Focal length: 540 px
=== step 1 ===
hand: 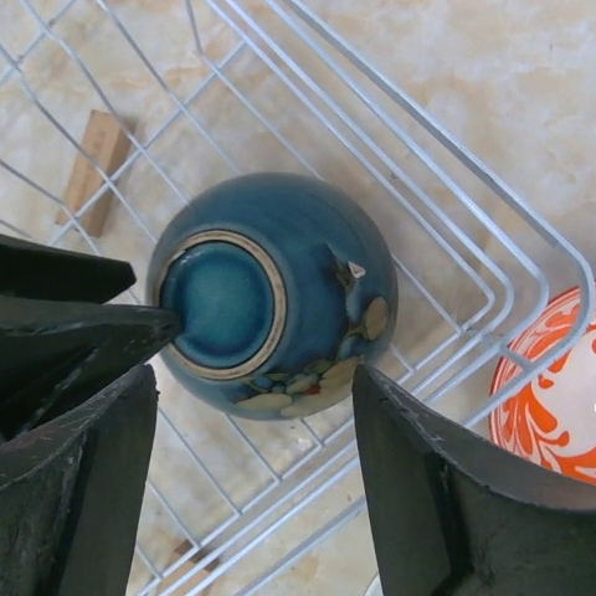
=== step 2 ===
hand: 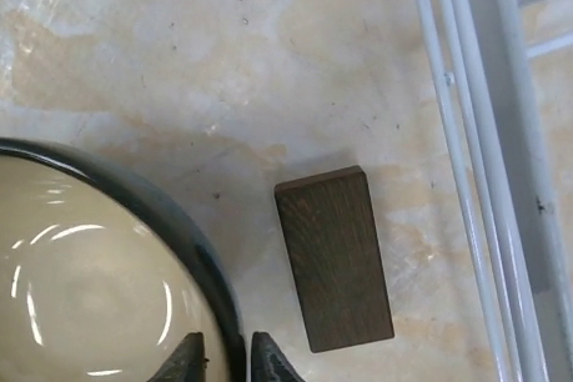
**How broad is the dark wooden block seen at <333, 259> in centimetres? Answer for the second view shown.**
2.9

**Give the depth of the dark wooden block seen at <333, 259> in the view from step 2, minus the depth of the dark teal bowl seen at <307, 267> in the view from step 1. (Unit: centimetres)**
-3.1

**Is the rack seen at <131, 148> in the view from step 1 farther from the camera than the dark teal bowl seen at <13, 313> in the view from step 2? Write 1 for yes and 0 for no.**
1

